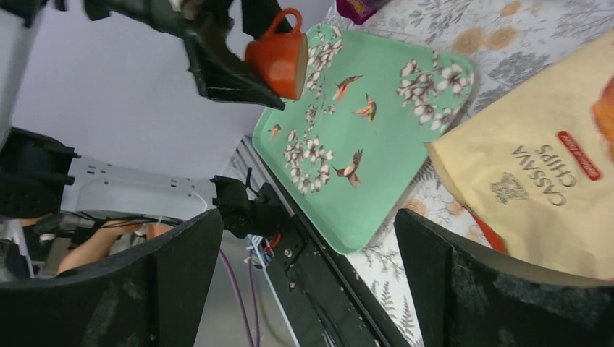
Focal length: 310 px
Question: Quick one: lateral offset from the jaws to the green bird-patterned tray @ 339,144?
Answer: right by 2.0 inches

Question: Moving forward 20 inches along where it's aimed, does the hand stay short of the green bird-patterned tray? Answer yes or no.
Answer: no

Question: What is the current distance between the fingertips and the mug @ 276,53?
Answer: ~7.7 inches

